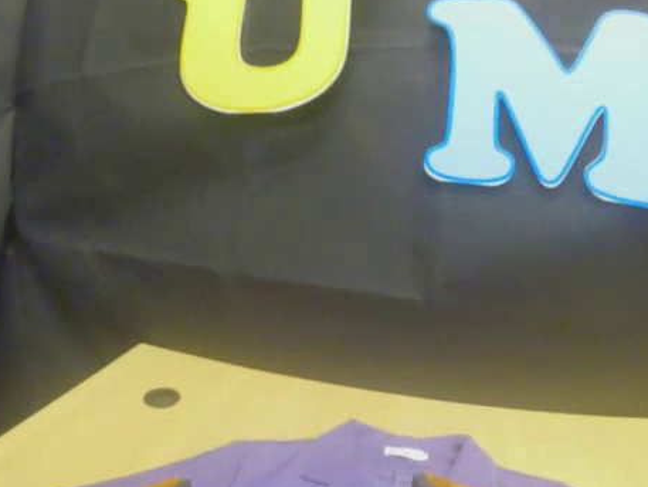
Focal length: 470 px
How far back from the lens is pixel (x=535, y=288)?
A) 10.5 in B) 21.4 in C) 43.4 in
B) 21.4 in

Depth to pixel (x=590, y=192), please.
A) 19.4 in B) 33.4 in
A) 19.4 in

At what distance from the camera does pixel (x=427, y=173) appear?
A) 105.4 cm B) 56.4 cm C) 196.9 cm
B) 56.4 cm

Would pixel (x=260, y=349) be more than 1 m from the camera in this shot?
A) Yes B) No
B) No

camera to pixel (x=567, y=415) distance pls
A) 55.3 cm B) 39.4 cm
A) 55.3 cm

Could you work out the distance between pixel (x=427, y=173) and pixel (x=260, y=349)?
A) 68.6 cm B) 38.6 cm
B) 38.6 cm

